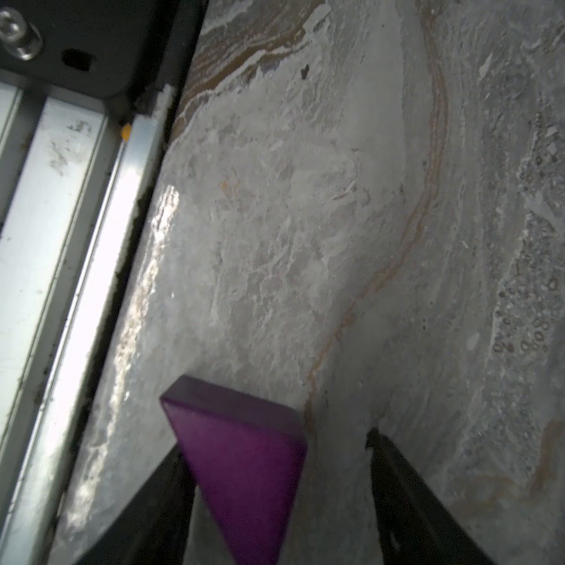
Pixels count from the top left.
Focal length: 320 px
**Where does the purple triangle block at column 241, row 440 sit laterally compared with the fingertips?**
Left: 1.2 cm.

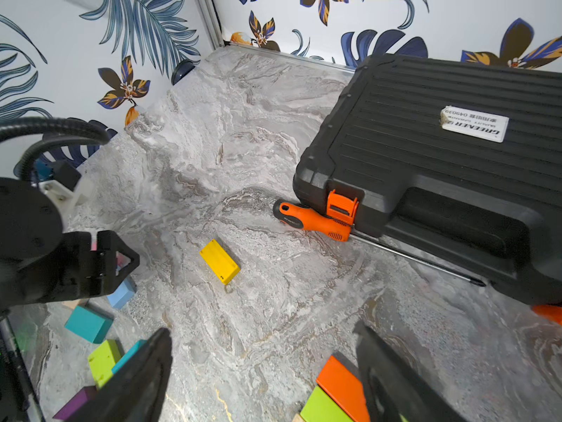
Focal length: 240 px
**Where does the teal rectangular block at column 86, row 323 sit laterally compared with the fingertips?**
Left: 24.5 cm.

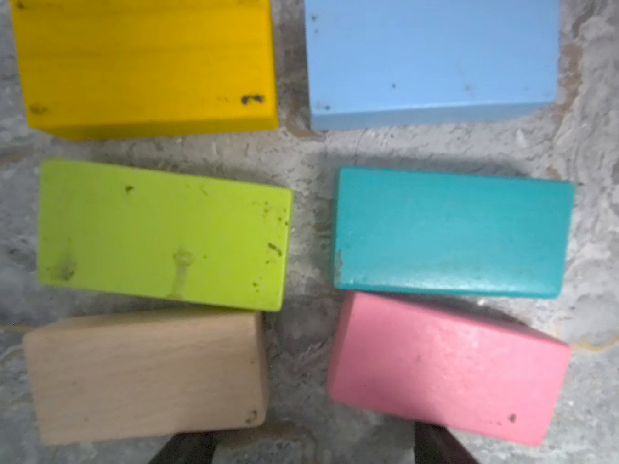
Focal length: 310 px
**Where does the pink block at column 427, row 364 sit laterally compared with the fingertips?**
Right: 3.0 cm.

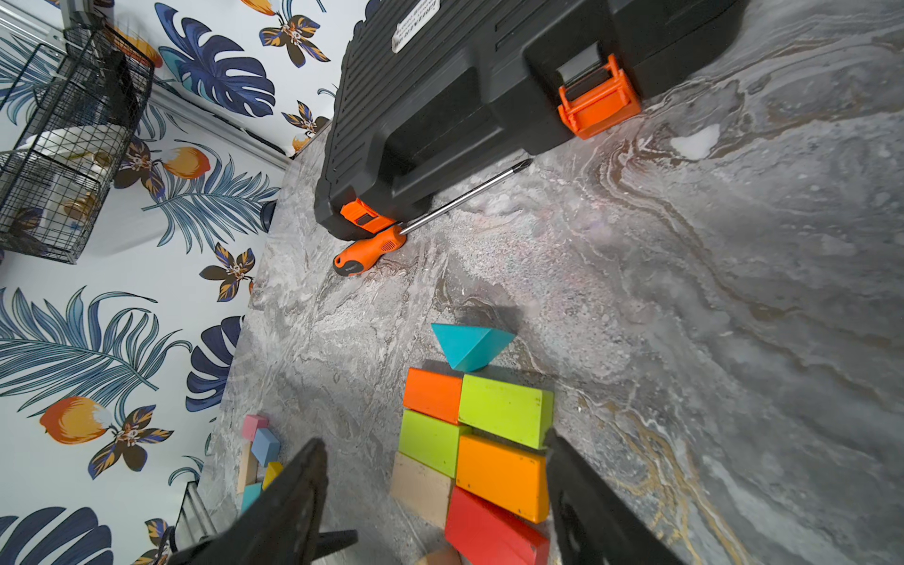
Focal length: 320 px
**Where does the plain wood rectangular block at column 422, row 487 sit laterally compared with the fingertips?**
Left: 1.3 cm.

